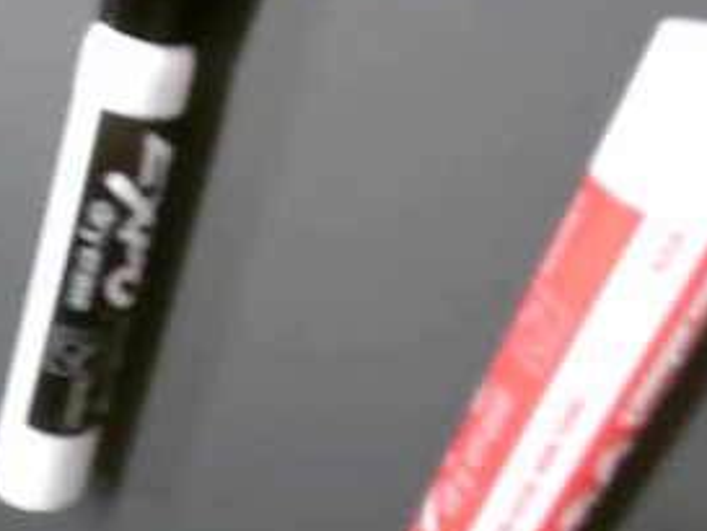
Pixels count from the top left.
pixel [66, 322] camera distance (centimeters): 14.2
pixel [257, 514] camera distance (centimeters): 15.4
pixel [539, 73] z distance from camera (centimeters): 11.2
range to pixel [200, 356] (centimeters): 15.1
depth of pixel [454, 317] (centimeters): 12.6
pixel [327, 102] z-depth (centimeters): 12.6
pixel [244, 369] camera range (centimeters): 14.7
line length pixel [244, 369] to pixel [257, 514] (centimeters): 2.6
